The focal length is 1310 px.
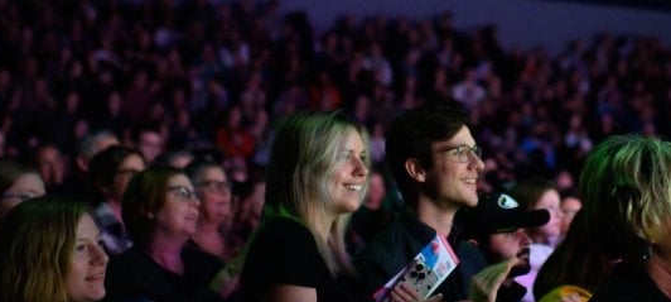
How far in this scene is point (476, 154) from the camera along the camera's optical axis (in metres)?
2.93

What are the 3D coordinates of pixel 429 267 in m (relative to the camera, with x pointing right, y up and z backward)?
(0.19, -0.23, -2.62)

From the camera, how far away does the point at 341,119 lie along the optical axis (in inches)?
107

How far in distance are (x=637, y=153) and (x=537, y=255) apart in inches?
79.7

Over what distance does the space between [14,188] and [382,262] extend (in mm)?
1532

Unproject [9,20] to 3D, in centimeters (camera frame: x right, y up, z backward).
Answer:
(-275, 109, -1150)

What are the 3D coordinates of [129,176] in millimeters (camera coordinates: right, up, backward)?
(-679, -86, -4424)

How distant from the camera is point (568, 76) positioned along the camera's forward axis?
1467 centimetres

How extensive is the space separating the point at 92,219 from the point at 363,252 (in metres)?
0.59

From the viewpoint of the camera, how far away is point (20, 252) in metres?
2.73

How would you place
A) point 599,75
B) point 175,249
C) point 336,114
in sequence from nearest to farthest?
point 336,114, point 175,249, point 599,75

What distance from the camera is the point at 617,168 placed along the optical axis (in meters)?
2.37

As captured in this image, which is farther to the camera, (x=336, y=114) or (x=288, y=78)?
(x=288, y=78)

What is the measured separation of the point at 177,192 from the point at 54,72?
7.32 m

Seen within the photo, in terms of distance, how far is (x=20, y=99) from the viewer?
10438mm

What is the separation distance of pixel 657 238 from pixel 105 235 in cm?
236

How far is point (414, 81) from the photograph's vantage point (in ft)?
42.7

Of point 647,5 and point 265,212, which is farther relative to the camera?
point 647,5

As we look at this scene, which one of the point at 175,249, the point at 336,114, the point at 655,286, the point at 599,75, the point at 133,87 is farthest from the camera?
the point at 599,75

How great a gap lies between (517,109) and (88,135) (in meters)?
8.00

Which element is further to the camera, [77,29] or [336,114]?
[77,29]

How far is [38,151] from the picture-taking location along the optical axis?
20.4 feet

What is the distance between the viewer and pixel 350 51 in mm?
13420
